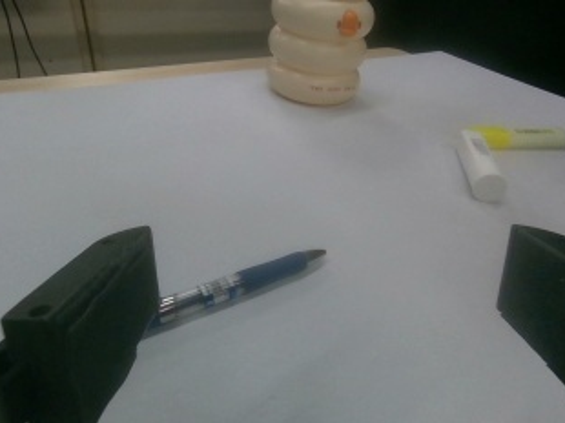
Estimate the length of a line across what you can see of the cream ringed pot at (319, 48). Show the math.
Real size ≈ 9.5 cm
Edges: (270, 52), (365, 52)
Apparent size = 365 - 270 = 95 px
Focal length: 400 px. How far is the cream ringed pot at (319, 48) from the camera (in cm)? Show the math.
Distance from the camera = focal length * real size / apparent size = 400 * 9.5 / 95 = 40.0 cm
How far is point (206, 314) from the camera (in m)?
0.19
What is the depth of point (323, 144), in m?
0.35
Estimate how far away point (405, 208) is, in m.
0.29
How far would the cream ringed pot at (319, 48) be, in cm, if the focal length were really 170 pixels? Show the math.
Distance from the camera = focal length * real size / apparent size = 170 * 9.5 / 95 = 17.0 cm
